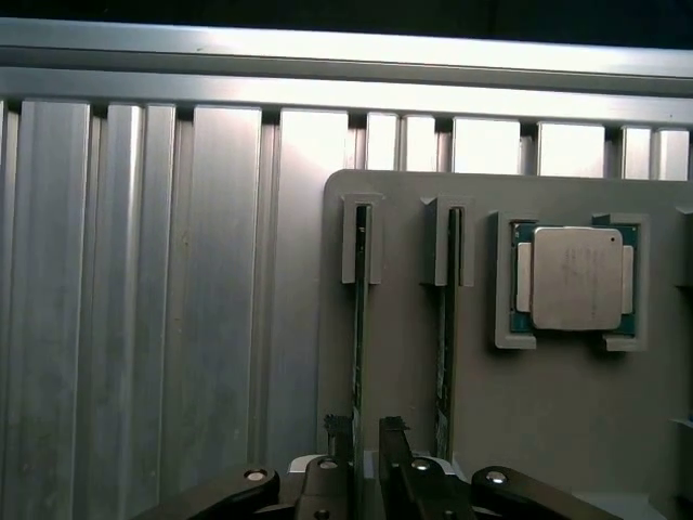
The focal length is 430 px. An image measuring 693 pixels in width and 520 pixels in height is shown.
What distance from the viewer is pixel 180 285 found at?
19.7 cm

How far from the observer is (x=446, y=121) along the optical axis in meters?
0.200

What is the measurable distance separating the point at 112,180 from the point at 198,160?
4.2 cm

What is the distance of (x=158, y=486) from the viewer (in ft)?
0.641

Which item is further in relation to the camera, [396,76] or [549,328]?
[396,76]

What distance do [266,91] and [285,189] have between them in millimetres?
46

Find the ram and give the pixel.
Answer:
(357, 326)

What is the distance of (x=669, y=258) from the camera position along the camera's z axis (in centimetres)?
18.9

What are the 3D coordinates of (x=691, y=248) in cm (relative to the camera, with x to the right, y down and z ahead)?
(15.2, -0.7, 18.5)

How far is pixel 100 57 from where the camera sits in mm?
197

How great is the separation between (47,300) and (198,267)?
7.2 centimetres

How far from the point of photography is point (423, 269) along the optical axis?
18.7 cm

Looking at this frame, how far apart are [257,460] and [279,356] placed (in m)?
0.049

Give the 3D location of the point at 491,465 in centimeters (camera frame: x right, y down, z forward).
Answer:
(6.4, 8.8, 18.7)

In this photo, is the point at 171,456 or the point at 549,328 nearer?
the point at 549,328

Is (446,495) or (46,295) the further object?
(46,295)

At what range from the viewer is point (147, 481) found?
0.641ft

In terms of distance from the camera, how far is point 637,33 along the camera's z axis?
1.071 m
